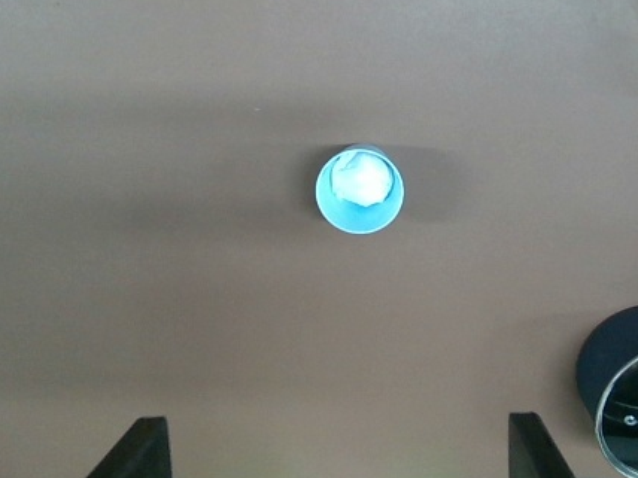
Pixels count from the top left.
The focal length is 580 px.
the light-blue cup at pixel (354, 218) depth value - 56 centimeters.
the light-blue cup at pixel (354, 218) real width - 8 centimeters.
